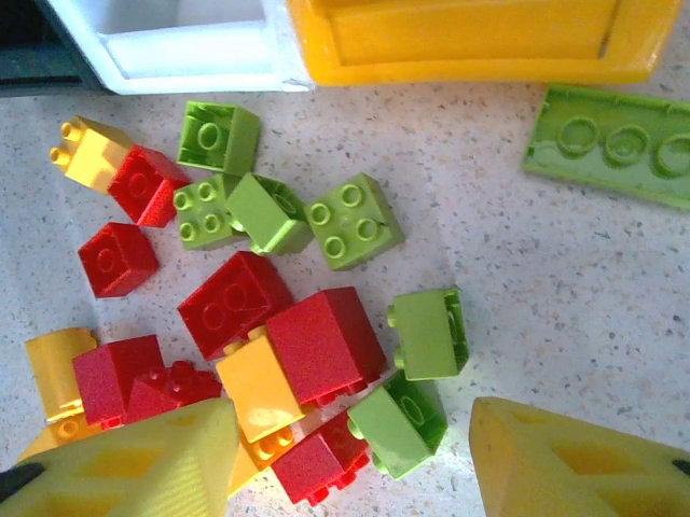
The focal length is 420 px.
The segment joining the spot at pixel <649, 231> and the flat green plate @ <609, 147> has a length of 3.4 cm.
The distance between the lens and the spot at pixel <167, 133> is 24.5 cm.
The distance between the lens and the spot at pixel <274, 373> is 17.8 cm.
